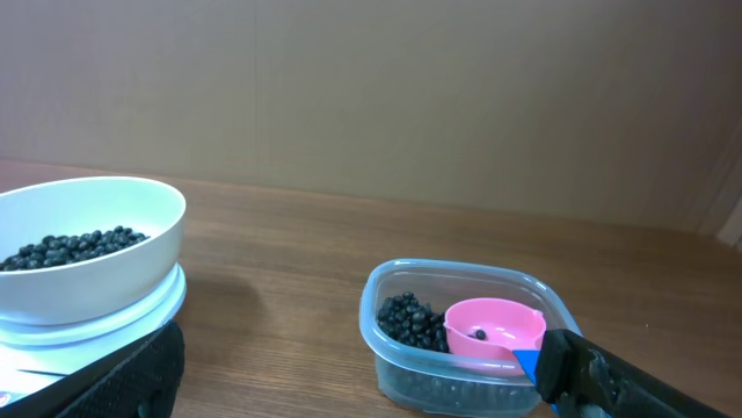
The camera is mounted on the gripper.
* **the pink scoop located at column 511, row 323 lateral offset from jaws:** 0.120m right.
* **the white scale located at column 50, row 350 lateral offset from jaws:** 0.237m left.
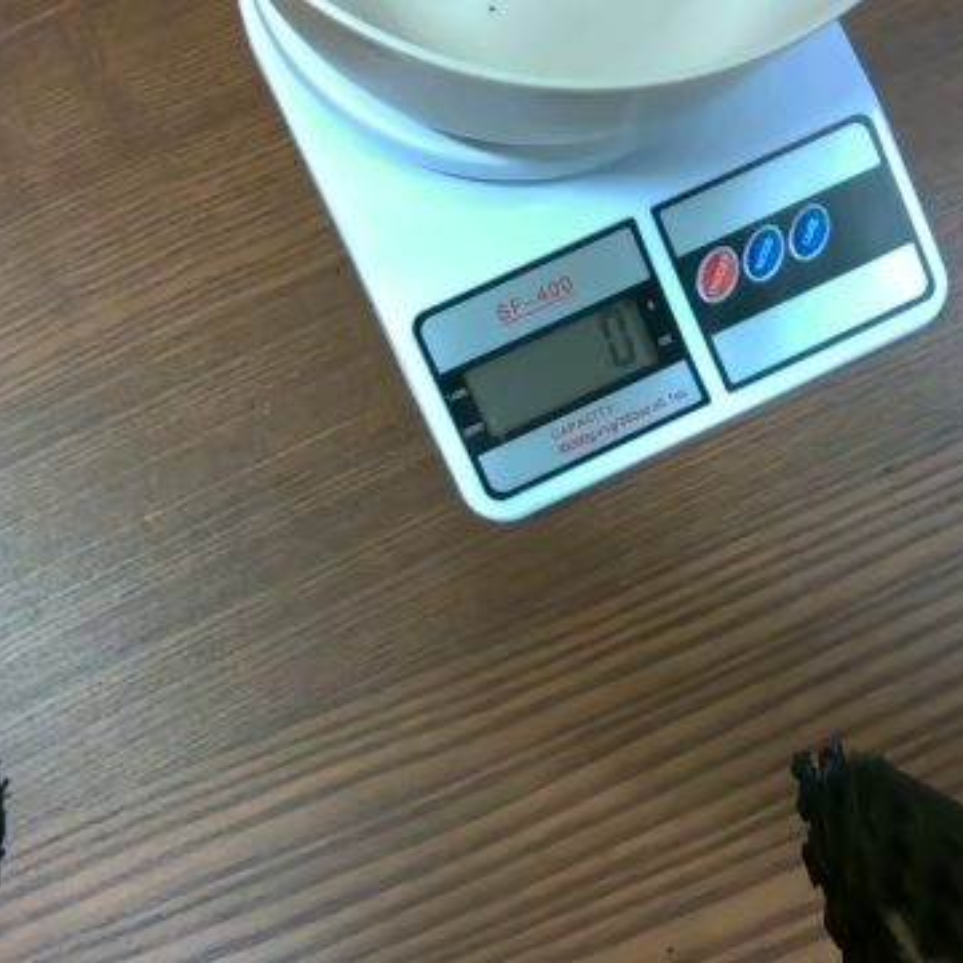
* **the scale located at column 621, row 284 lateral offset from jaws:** 0.054m right.
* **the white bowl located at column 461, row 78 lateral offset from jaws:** 0.007m right.
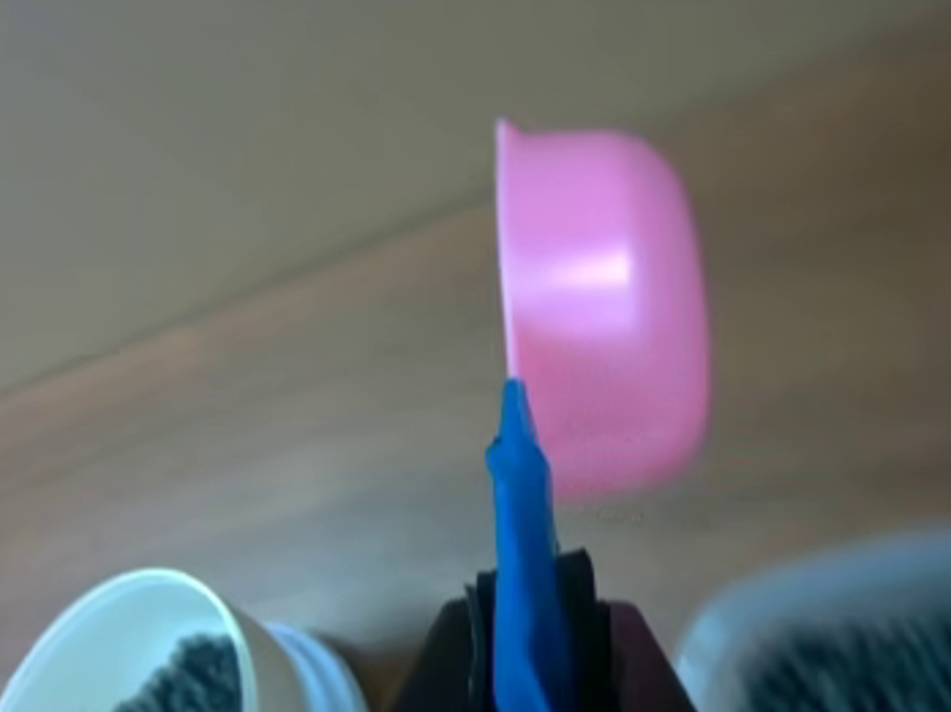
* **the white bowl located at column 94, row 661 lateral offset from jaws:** 0.222m left.
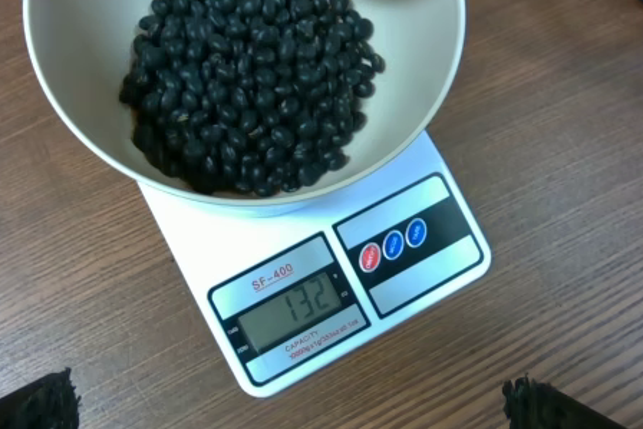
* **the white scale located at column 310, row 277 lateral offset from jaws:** 0.003m right.
